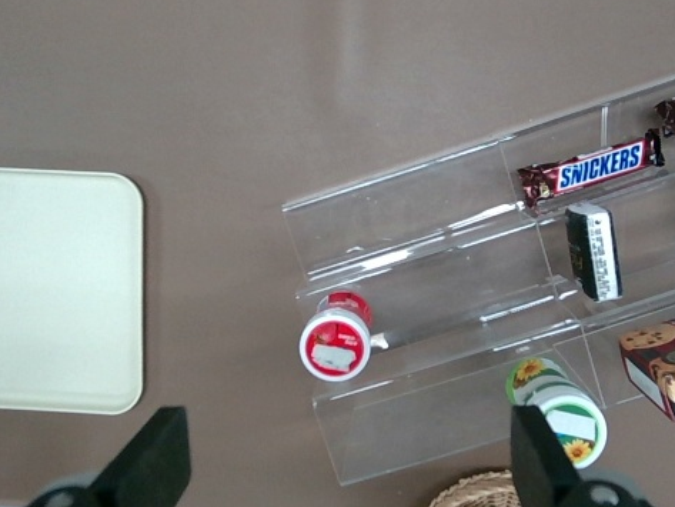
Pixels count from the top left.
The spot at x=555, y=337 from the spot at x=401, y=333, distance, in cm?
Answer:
Roughly 16.9 cm.
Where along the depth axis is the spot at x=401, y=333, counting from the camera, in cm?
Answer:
Roughly 59.4 cm from the viewpoint.
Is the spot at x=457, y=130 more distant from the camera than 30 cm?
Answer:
Yep
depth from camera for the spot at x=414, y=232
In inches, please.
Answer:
Maybe 22.7 in.
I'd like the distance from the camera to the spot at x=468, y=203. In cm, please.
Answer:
Roughly 56.6 cm.
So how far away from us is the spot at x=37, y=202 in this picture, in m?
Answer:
Its depth is about 0.627 m.
